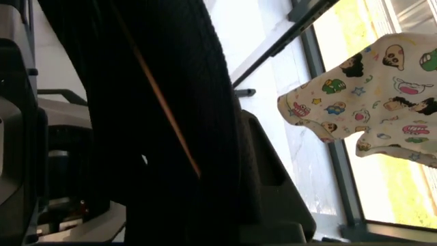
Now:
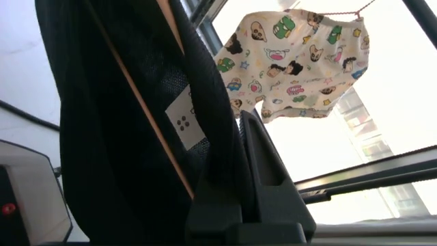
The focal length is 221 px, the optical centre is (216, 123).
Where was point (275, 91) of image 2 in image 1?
[386, 126]
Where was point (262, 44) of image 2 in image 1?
[394, 71]
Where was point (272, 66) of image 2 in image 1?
[396, 99]
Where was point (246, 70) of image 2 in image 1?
[358, 97]
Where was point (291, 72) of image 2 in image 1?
[422, 111]
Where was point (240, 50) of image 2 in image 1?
[360, 74]
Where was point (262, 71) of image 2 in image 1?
[378, 101]
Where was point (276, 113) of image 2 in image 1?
[376, 148]
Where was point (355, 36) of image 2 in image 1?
out of view
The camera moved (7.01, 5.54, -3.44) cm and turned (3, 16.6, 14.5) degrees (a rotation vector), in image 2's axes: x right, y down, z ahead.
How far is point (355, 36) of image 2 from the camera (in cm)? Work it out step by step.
Same point in image 1: out of view, so can't triangulate
Estimated depth ≈ 56.1 cm
